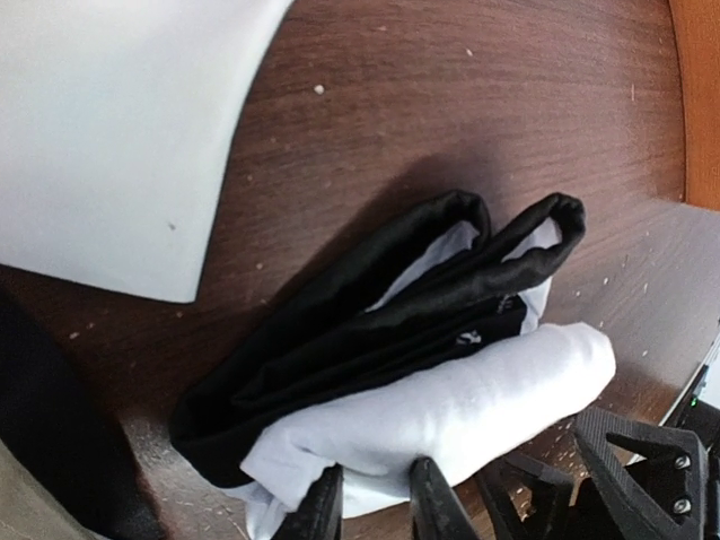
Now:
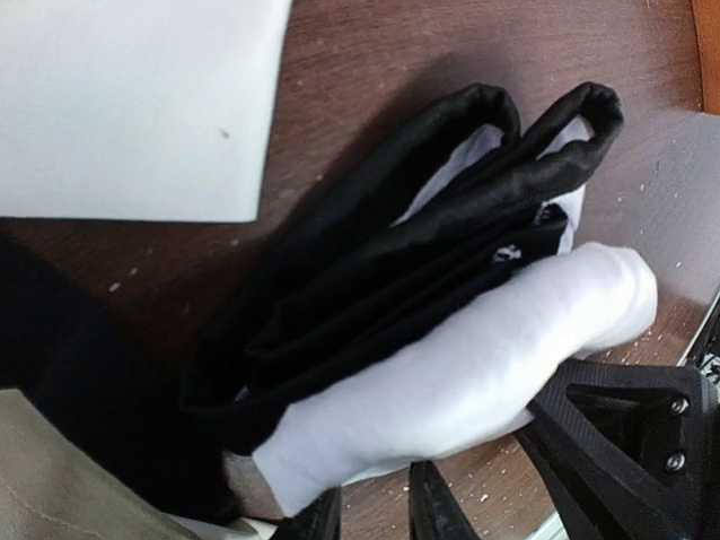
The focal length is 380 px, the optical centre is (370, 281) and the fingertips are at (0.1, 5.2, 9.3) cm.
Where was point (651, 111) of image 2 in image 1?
[625, 205]
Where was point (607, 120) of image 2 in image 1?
[570, 229]
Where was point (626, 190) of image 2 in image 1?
[588, 283]
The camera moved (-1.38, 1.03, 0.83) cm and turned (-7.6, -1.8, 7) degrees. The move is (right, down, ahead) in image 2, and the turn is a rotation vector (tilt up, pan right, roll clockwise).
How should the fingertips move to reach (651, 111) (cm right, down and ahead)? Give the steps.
Same point in image 1: (625, 205)
Lens distortion: too large to triangulate
Estimated depth ≈ 14.3 cm
Right of the camera ≈ 14.3 cm
Down from the camera ≈ -8.6 cm
From the fingertips = (right, down, depth) - fingertips = (14.3, -8.6, 14.3) - (0.1, 5.2, 9.3) = (14.2, -13.8, 5.0) cm
Between the fingers? no
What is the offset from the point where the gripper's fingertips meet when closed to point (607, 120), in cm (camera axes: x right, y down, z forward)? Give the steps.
Same point in image 1: (570, 229)
Lens distortion: too large to triangulate
Estimated depth ≈ 7.5 cm
Right of the camera ≈ 5.8 cm
Down from the camera ≈ -4.0 cm
From the fingertips = (right, down, depth) - fingertips = (5.8, -4.0, 7.5) - (0.1, 5.2, 9.3) = (5.7, -9.2, -1.8) cm
Between the fingers? no
